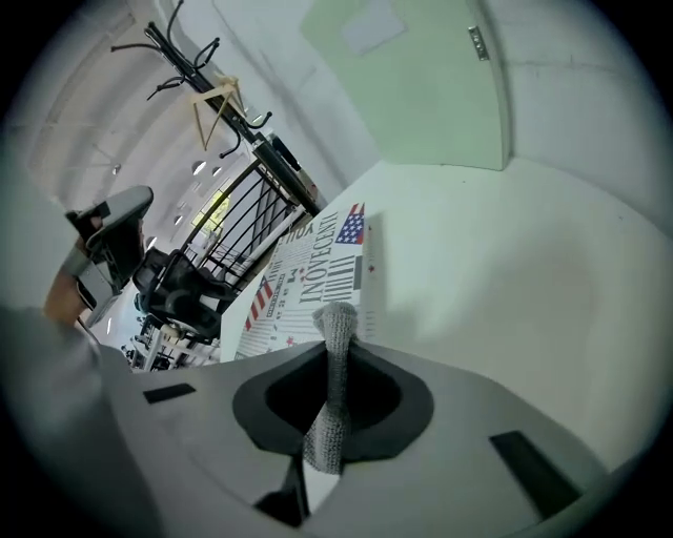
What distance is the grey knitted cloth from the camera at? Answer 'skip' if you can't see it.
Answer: I'd estimate 8.6 cm.
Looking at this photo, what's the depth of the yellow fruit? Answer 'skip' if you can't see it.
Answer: skip
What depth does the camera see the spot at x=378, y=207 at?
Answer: It's about 23.5 cm away.
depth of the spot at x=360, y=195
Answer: 28.3 cm.
